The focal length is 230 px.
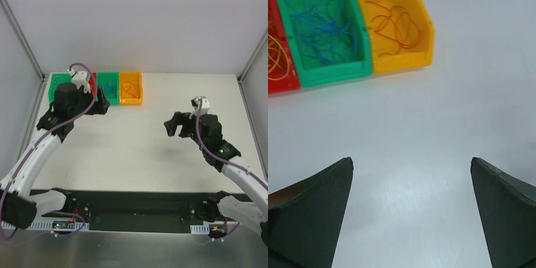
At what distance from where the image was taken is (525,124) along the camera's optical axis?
507mm

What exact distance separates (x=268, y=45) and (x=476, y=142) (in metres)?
0.418

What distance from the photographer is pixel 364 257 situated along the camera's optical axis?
1.207ft

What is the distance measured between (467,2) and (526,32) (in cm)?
17.7

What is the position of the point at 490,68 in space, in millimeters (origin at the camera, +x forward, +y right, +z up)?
(525, 205, 152)

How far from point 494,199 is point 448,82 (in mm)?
409

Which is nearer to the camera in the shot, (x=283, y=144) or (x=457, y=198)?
(x=283, y=144)

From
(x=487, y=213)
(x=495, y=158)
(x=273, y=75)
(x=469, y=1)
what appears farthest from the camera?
(x=469, y=1)

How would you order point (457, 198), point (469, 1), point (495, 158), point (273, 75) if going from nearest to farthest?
point (273, 75) → point (457, 198) → point (495, 158) → point (469, 1)

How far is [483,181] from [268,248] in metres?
0.101

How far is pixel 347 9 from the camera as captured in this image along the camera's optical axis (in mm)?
413

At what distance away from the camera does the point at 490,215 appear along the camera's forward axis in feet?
0.366

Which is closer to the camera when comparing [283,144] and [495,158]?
[283,144]

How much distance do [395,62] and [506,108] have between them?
0.270m

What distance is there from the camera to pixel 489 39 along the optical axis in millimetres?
547

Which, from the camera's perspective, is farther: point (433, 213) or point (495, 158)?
point (495, 158)

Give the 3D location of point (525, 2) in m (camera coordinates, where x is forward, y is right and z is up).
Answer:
(0.613, 0.339, 0.361)

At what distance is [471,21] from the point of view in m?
0.547

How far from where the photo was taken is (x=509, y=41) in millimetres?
561

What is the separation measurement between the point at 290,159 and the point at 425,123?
24.5 centimetres

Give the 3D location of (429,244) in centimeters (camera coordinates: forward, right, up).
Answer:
(39.5, 4.8, -19.1)

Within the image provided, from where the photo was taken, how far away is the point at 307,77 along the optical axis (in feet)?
1.239

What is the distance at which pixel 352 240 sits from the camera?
0.370 meters
